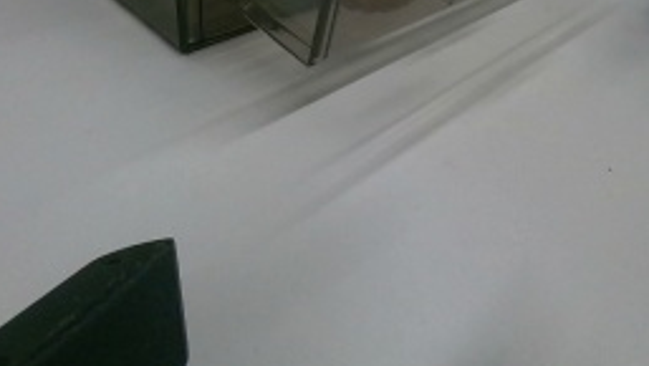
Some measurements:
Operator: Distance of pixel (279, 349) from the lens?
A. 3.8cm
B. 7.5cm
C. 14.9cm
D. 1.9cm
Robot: C
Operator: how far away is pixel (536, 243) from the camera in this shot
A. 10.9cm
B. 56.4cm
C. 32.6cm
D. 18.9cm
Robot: D
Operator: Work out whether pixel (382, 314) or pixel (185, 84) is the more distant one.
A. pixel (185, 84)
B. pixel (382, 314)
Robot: A
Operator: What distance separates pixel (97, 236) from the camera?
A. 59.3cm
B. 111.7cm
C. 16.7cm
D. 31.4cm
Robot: C
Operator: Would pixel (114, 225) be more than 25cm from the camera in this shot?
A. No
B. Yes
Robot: A
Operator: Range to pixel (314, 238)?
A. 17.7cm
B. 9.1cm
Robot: A
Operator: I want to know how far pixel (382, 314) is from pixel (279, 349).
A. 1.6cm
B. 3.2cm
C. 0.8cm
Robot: B
